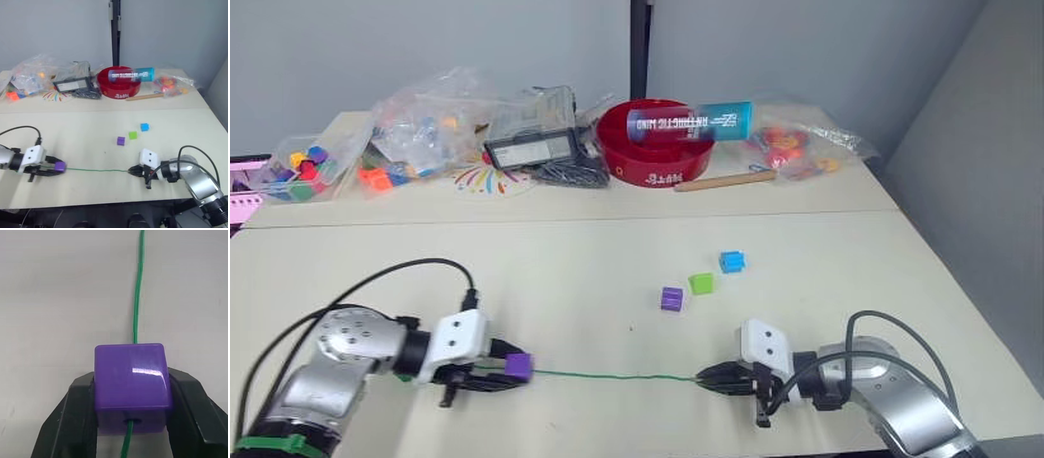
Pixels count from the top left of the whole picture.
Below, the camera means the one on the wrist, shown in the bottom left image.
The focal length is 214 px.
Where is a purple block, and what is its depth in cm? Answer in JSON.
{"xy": [132, 387], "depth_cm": 7.6}
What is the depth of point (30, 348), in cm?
11.4
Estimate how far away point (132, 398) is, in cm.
7.4
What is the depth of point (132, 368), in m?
0.079
